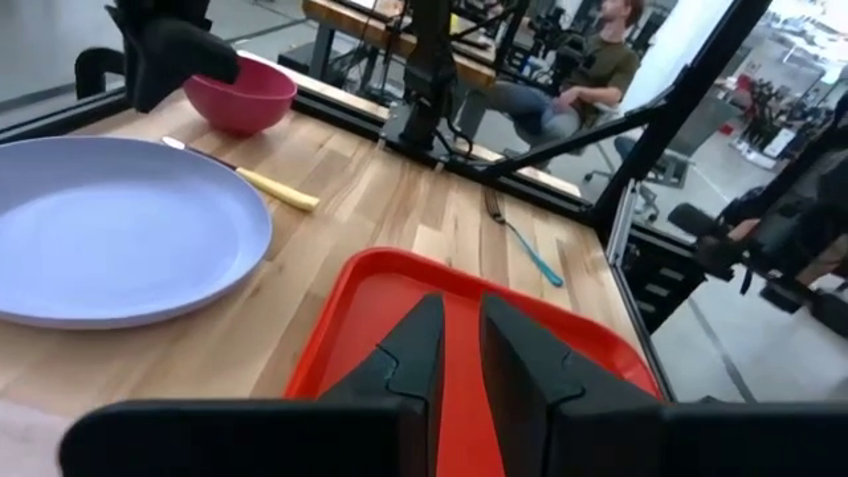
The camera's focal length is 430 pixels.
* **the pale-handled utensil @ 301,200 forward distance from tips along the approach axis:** 0.404 meters
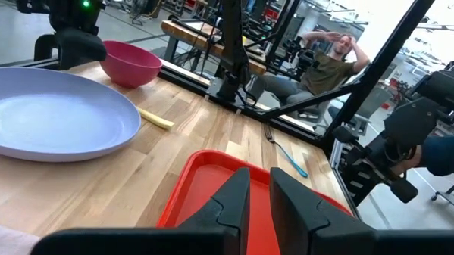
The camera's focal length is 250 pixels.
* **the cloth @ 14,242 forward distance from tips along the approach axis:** 0.089 meters
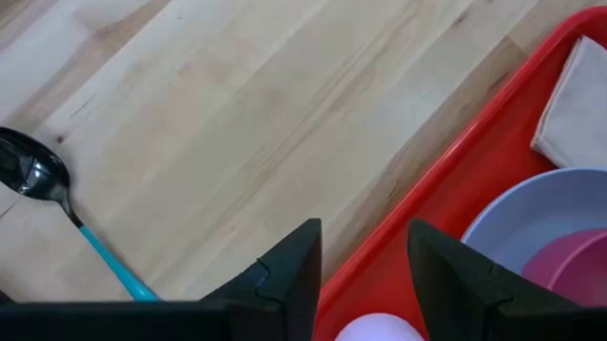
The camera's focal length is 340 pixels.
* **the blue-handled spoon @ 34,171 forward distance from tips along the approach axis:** 0.140 meters
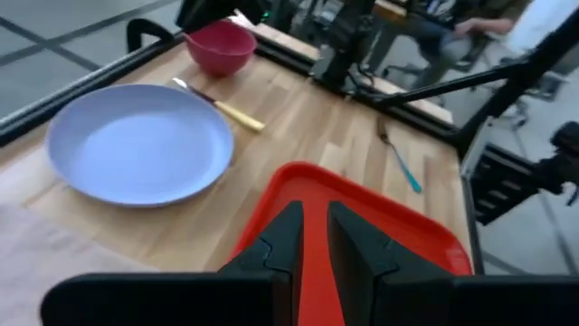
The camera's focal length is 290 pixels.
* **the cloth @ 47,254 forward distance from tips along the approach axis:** 0.174 meters
